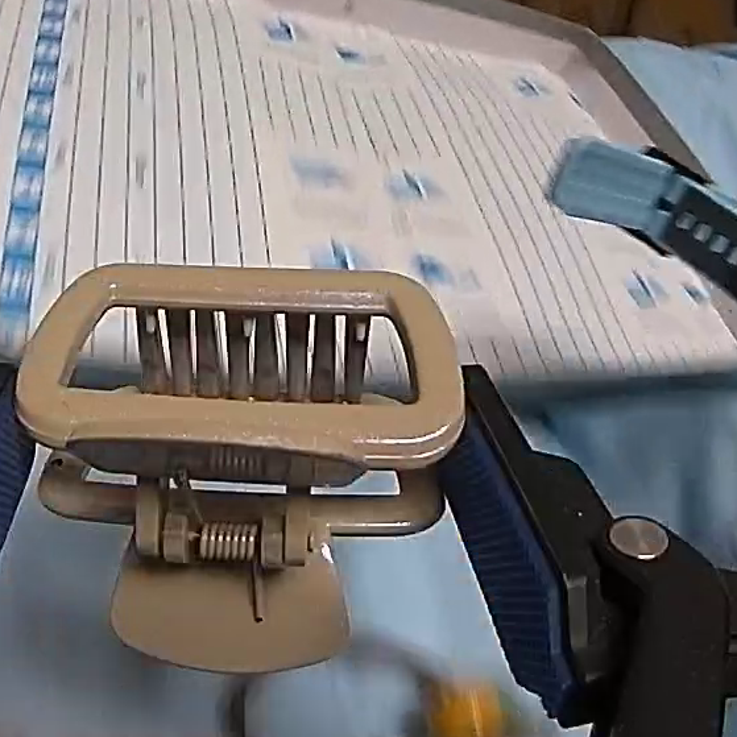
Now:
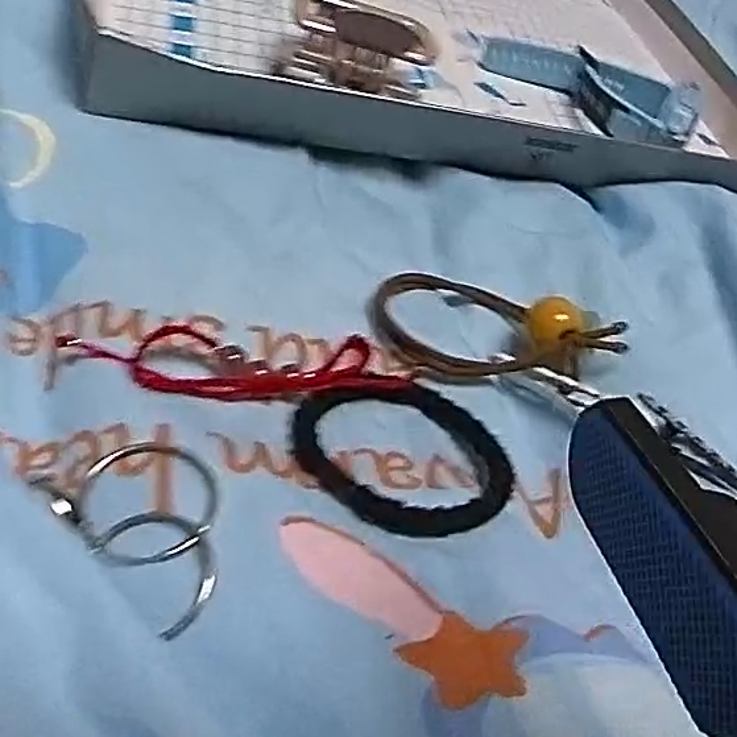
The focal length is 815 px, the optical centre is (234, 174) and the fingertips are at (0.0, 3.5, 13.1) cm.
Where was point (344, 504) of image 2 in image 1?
out of view
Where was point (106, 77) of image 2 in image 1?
out of view
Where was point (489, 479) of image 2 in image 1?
out of view
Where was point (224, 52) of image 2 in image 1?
[75, 248]
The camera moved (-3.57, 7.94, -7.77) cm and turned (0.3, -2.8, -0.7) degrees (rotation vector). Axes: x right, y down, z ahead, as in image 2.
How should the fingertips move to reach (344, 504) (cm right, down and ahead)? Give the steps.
Match in image 1: out of view, so can't triangulate
Depth ≈ 16.3 cm
Right of the camera ≈ 2.3 cm
Down from the camera ≈ 7.0 cm
Offset = (right, down, depth) - fingertips = (2.3, 7.0, 16.3) - (0.0, 3.5, 13.1) = (2.3, 3.5, 3.2) cm
Between the fingers? no
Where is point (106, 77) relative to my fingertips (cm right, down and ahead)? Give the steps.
Match in image 1: out of view, so can't triangulate
Depth ≈ 28.3 cm
Right of the camera = (x - centre x) · depth / focal length = (106 - 234) · 28.3 / 815 = -4.4 cm
Down from the camera = (y - centre y) · depth / focal length = (77 - 174) · 28.3 / 815 = -3.4 cm
Offset = (right, down, depth) - fingertips = (-4.4, -3.4, 28.3) - (0.0, 3.5, 13.1) = (-4.4, -6.9, 15.2) cm
Between the fingers? no
